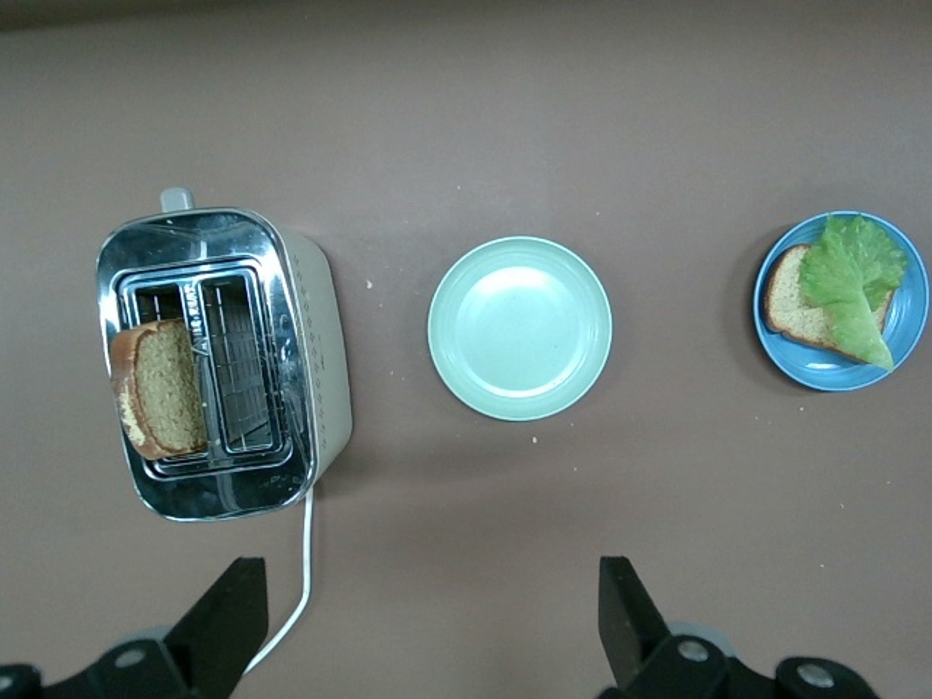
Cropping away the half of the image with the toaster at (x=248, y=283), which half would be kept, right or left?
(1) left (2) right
2
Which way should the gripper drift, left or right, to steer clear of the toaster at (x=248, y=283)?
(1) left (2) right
2
